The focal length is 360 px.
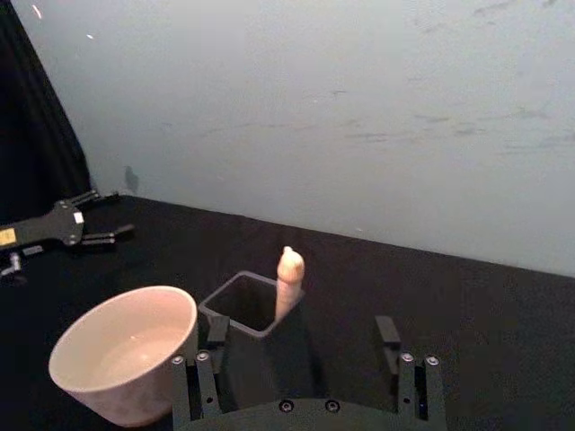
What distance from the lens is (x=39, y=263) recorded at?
2.131 ft

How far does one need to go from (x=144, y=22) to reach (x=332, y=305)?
57.7 centimetres

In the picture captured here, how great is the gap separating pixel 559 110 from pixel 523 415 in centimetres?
28.0

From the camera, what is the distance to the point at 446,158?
0.425m

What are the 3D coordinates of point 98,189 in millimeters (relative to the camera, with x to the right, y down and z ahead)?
(-548, -76, 1031)

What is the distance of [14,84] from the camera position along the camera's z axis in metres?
0.864

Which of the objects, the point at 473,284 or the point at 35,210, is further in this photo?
the point at 35,210

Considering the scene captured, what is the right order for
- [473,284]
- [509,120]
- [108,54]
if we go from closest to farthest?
[509,120] → [473,284] → [108,54]

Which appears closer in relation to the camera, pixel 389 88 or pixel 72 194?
pixel 389 88

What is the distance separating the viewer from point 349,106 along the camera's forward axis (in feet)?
1.535

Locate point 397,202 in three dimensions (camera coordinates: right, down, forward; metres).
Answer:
(0.155, -0.019, 0.489)

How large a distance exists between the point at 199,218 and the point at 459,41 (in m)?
0.528

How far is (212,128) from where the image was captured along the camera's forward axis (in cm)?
63.9

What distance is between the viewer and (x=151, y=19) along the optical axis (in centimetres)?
60.5

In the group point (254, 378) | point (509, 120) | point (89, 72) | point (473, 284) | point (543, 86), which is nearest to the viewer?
point (254, 378)

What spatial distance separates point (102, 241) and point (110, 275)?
0.586 ft

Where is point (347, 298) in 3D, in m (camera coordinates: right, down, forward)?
(0.074, 0.099, 0.423)

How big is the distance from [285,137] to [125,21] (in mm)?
389

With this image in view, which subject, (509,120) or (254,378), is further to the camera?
(509,120)

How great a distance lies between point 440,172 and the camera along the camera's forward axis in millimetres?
436

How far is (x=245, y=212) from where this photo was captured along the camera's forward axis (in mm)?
687

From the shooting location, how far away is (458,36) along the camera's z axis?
0.363 metres

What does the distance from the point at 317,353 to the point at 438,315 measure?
0.444 feet
